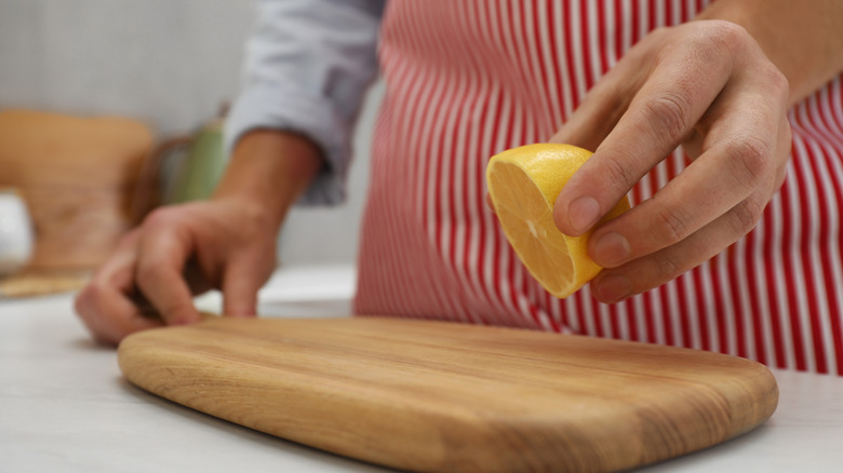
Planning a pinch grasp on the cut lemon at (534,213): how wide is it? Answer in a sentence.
In reality, the cut lemon at (534,213) is 5.5 centimeters wide.
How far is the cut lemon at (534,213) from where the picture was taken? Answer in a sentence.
The cut lemon at (534,213) sits 55.0 centimeters from the camera.
